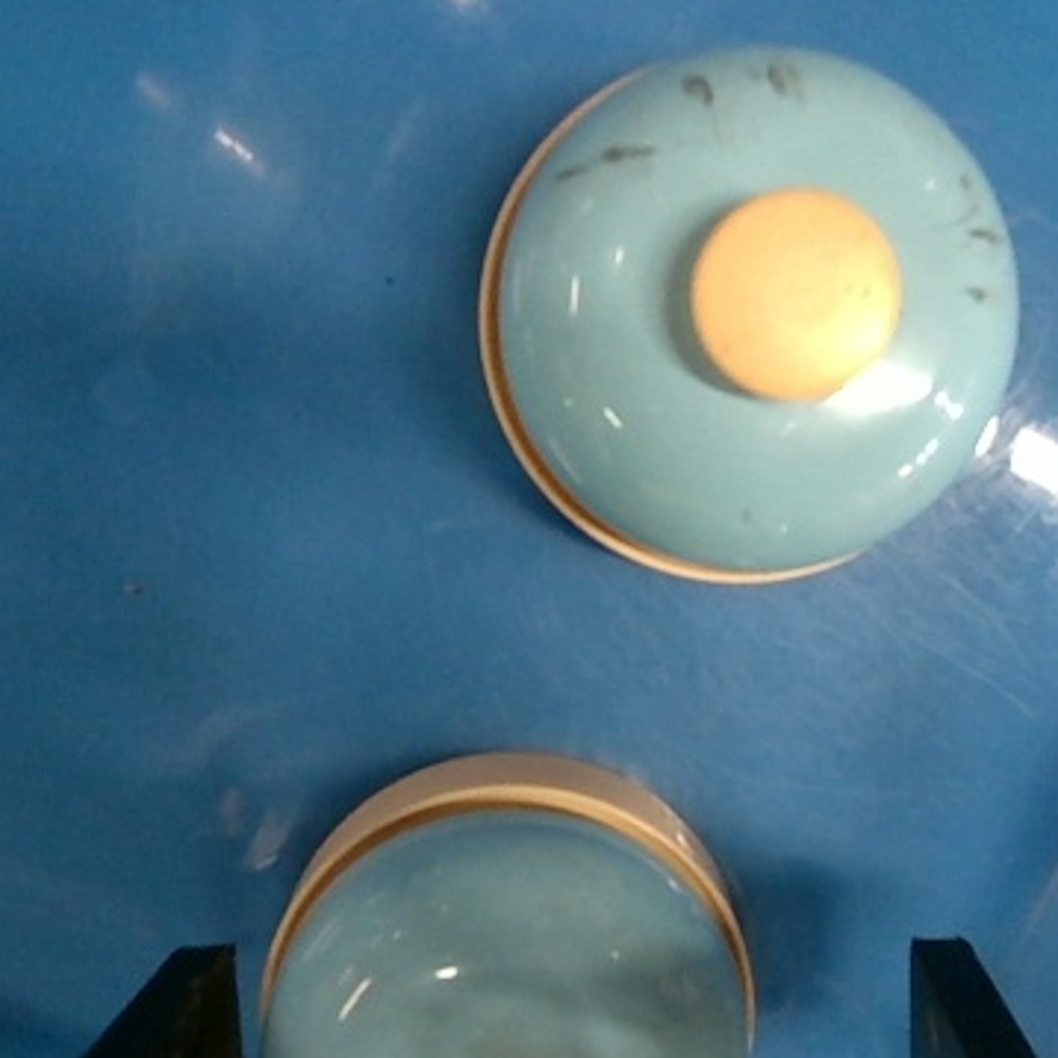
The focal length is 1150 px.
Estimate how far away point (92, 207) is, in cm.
14.3
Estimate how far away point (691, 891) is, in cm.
14.1
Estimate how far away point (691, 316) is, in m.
0.109
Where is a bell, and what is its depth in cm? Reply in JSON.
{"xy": [502, 997], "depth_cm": 12.0}
